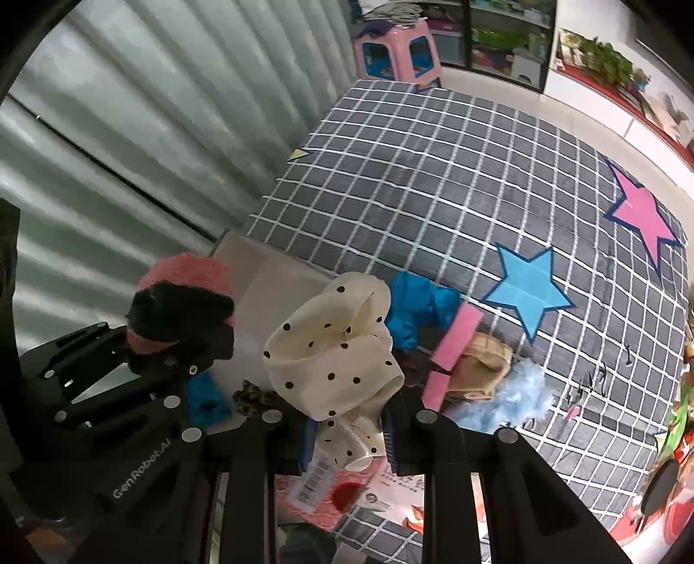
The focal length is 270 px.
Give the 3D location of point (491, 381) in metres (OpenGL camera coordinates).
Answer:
(0.138, -0.082, -0.225)

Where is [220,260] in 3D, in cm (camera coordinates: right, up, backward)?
(-16.4, 4.6, -31.2)

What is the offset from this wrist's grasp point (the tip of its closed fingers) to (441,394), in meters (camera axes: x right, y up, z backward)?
(0.091, -0.061, -0.114)

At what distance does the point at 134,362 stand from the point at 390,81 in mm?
619

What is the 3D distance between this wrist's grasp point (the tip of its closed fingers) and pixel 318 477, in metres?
0.092

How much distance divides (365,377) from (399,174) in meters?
0.358

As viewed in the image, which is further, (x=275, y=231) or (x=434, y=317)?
(x=275, y=231)

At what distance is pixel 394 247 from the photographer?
341mm

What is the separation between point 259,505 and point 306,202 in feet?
1.326

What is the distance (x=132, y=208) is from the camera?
1.847 feet

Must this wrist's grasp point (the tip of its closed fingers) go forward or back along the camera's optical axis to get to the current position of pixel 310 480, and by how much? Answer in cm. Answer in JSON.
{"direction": "forward", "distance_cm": 2.3}

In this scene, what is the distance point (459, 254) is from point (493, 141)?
22.6 cm

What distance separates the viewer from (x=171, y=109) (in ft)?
1.645

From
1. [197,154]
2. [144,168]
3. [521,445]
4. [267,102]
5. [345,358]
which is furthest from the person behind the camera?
[267,102]

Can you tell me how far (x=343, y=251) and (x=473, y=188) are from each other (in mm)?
209

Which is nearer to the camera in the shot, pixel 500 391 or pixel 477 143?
pixel 500 391

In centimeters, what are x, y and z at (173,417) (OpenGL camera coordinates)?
(-6.3, -4.3, -7.3)

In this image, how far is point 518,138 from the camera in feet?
1.071

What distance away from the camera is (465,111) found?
0.363 metres

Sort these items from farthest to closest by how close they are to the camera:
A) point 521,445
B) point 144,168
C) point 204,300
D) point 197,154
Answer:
point 197,154, point 144,168, point 204,300, point 521,445

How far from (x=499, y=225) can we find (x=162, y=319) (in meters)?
0.371

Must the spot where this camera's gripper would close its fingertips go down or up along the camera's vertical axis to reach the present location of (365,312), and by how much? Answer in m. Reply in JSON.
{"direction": "up", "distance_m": 0.031}

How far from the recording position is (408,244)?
33.8 centimetres

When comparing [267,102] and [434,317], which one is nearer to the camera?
[434,317]

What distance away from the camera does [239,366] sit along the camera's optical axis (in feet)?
1.143

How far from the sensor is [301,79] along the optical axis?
0.836 meters

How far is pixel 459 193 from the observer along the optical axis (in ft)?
1.098
